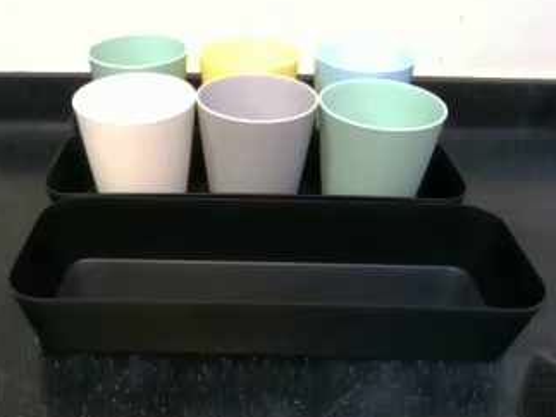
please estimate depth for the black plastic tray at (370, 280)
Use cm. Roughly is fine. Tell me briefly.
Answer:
The black plastic tray at (370, 280) sits about 33 centimeters away.
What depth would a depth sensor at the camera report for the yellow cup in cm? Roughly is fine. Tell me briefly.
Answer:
44 centimeters from the camera.
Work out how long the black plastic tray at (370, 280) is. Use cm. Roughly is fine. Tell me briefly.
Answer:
Around 26 centimeters long.
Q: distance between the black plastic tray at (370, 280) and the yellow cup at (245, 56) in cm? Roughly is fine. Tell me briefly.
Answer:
21 centimeters
